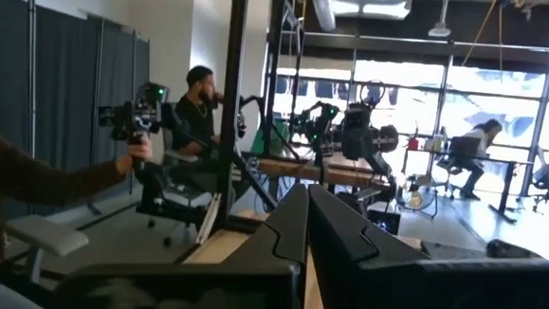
Prompt: How far is the surface at (46, 50) from where the picture was taken, in meters? Digits only.
Response: 2.52

Prompt: What's the camera depth reading for the surface at (442, 34), in meters? Digits only.
Response: 3.90

Prompt: So how far away from us is the surface at (407, 94) in this picture, in meters? Digits only.
Response: 4.45

